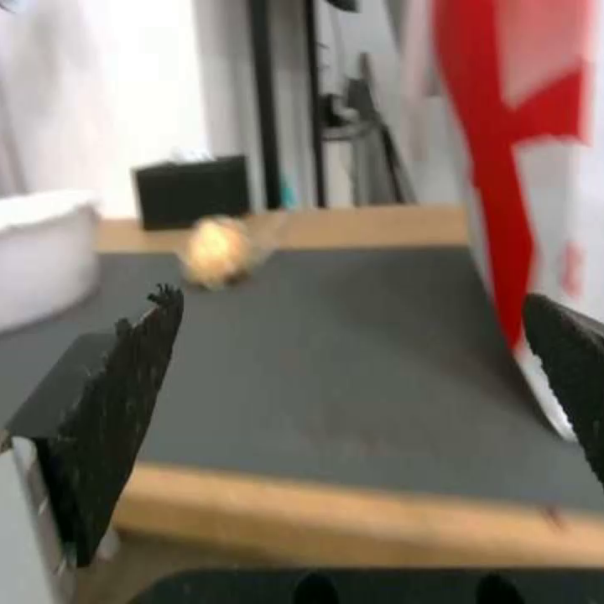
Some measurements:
Question: Is the beige plastic-wrapped ball at 220,246's width bigger than 5 cm?
Answer: yes

